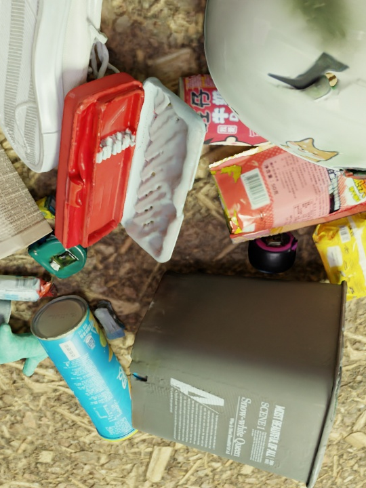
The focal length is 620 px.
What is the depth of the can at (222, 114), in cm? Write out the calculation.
Edges: (182, 77), (242, 145)
Real size parallel to the image plane ≈ 8.8 cm
Apparent size = √((242 − 182)² + (145 − 77)²) = 91 px
Depth = focal length × real size ÷ apparent size = 620 × 8.8 ÷ 91 = 60.0 cm
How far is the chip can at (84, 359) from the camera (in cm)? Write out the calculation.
Edges: (49, 302), (135, 433)
Real size parallel to the image plane ≈ 20.0 cm
Apparent size = √((135 − 49)² + (433 − 302)²) = 157 px
Depth = focal length × real size ÷ apparent size = 620 × 20.0 ÷ 157 = 79.0 cm
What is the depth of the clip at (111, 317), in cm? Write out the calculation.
Edges: (99, 301), (119, 338)
Real size parallel to the image plane ≈ 5.3 cm
Apparent size = √((119 − 99)² + (338 − 301)²) = 42 px
Depth = focal length × real size ÷ apparent size = 620 × 5.3 ÷ 42 = 78.2 cm
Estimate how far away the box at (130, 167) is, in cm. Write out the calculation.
Edges: (154, 77), (154, 259)
Real size parallel to the image plane ≈ 17.4 cm
Apparent size = 259 − 77 = 182 px
Depth = focal length × real size ÷ apparent size = 620 × 17.4 ÷ 182 = 59.3 cm
